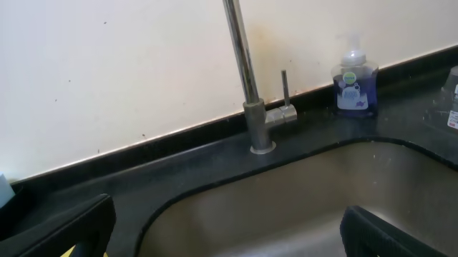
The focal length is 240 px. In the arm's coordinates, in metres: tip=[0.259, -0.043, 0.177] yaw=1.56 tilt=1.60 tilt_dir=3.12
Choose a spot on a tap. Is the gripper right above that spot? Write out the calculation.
Tap: pixel (243, 64)
Where the gripper would land: below the image
Error right in the image: about 0.018 m
Error up in the image: about 0.303 m
Image right, in the arm's axes = (cos(yaw), sin(yaw)) = (cos(1.56), sin(1.56)) = (0.011, 1.000)
Image up, in the arm's axes = (-sin(yaw), cos(yaw)) = (-1.000, 0.011)
Move = error right * image right + error up * image up = 0.018 * (0.011, 1.000) + 0.303 * (-1.000, 0.011) = (-0.303, 0.021) m
New position = tip + move = (0.259, -0.043) + (-0.303, 0.021) = (-0.044, -0.022) m
Distance to move = sqrt((-0.303)^2 + 0.021^2) = 0.304 m
Lined up (within 0.02 m)? 0.304 >= 0.02, so no
